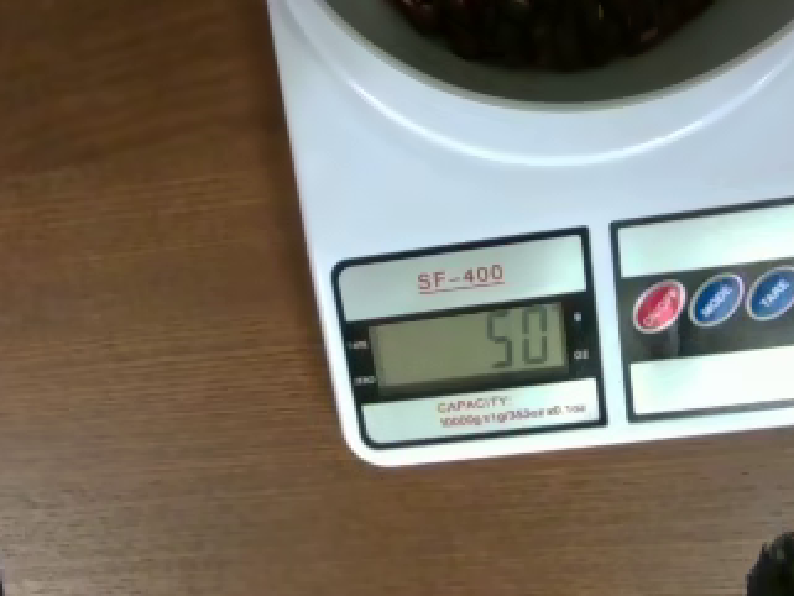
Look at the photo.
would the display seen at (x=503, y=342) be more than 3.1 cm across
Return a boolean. False
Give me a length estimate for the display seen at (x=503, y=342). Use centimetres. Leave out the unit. 5.2
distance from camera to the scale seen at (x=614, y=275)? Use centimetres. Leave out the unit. 20.9
